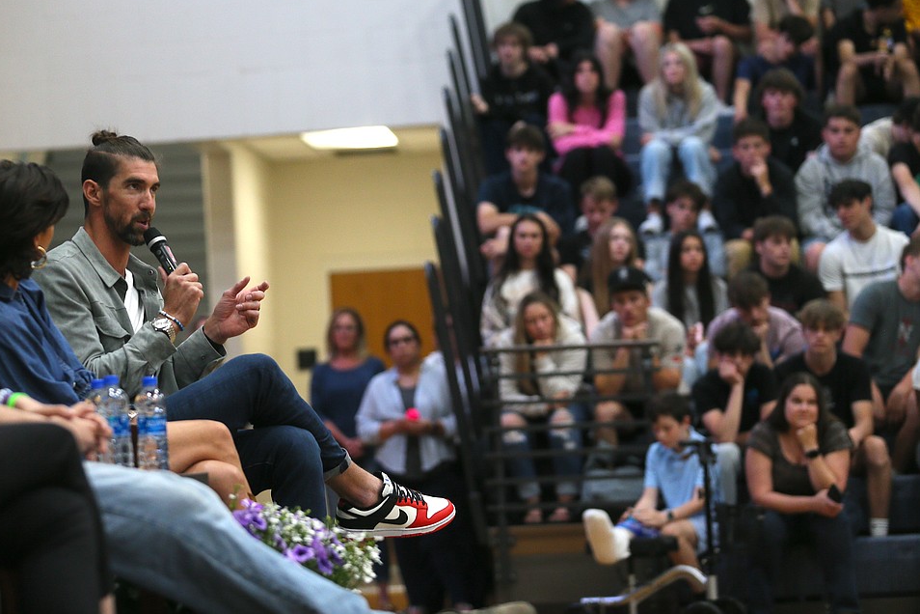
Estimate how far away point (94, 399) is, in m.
5.297
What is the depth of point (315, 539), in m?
5.211
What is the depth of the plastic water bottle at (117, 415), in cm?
519.9
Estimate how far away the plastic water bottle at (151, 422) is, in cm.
514.5
